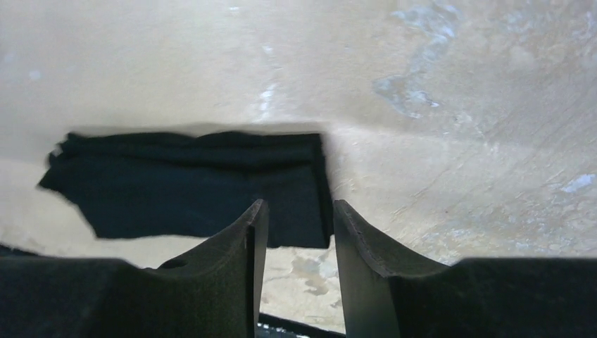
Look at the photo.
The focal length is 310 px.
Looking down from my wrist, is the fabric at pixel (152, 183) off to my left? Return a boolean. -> true
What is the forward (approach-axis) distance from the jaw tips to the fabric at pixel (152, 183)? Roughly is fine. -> 2 inches
